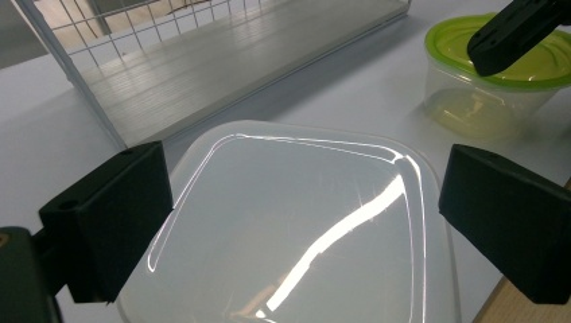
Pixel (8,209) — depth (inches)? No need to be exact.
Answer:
Around 8 in.
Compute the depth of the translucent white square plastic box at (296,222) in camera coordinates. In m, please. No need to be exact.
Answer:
I'd say 0.19 m.
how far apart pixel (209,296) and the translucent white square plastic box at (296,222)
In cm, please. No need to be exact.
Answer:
About 7 cm apart.
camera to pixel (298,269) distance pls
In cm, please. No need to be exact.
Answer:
Close to 17 cm.
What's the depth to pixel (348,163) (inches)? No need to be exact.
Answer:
Its depth is about 9 in.
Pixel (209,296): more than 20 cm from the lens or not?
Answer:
no
